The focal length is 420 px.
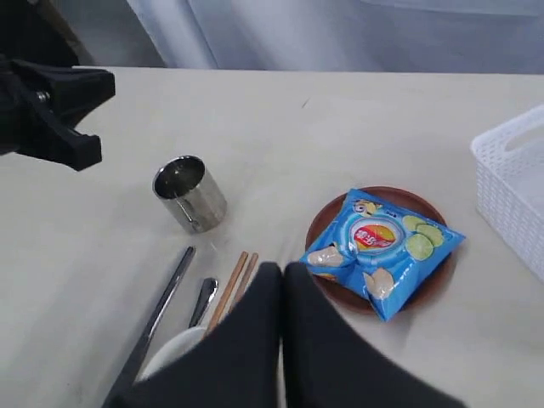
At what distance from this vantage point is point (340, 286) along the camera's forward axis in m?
0.436

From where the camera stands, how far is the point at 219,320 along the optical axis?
46.3cm

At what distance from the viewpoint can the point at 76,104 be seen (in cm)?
34.4

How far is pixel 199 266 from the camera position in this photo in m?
0.513

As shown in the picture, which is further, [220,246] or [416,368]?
[220,246]

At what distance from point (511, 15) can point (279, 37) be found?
0.456m

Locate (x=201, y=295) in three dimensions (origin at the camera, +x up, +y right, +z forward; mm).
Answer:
(-124, -81, 485)

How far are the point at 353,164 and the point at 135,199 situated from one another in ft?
1.042

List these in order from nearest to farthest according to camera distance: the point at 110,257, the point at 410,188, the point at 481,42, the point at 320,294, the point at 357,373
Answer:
the point at 357,373, the point at 320,294, the point at 410,188, the point at 110,257, the point at 481,42

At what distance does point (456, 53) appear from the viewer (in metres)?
0.835

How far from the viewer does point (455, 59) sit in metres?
0.844

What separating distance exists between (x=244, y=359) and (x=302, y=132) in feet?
1.801

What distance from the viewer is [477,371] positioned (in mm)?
368

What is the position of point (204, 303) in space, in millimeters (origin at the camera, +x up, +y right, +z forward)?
(-131, -76, 479)

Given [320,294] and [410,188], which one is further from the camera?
[410,188]

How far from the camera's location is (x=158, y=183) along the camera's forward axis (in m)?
0.518

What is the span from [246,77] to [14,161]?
444 millimetres

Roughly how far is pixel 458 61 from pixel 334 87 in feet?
1.181

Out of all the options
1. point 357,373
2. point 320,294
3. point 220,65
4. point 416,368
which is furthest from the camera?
point 220,65

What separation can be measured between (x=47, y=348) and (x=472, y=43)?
0.853 m

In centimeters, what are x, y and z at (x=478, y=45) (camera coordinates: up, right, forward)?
(27.1, 39.4, 80.2)

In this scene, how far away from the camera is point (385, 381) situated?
0.205 ft

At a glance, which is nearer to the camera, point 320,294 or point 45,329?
point 320,294
